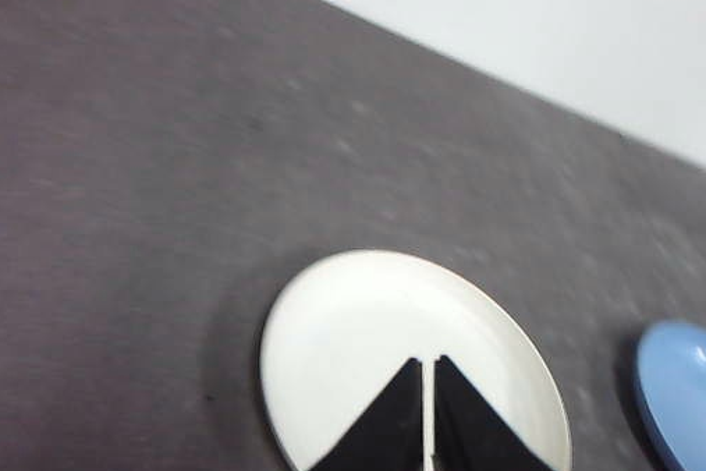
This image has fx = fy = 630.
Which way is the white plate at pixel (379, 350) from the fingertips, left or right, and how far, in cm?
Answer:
left 3.3
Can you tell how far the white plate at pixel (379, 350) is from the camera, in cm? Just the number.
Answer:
40.4
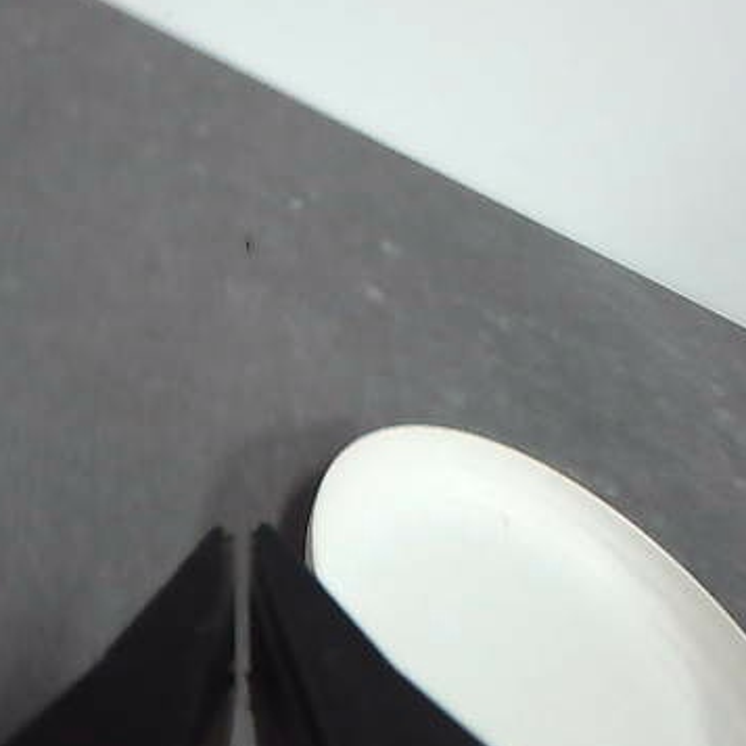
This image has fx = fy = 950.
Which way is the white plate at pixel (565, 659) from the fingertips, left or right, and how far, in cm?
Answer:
right 11.3
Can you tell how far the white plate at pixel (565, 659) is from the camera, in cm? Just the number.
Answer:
33.9
